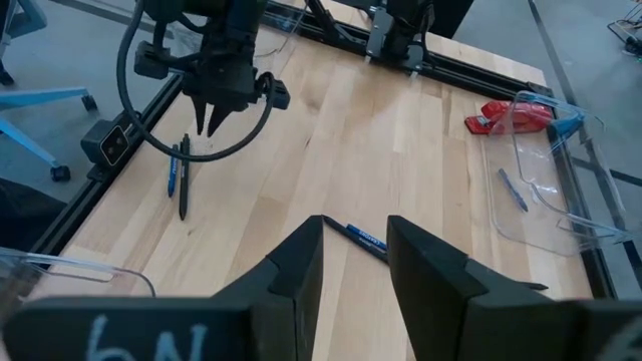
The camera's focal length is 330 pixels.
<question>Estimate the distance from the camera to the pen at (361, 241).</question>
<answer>45.6 centimeters</answer>
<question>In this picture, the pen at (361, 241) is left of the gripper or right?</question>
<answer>right</answer>
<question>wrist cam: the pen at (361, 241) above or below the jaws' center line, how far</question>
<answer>down: 18.5 centimeters</answer>
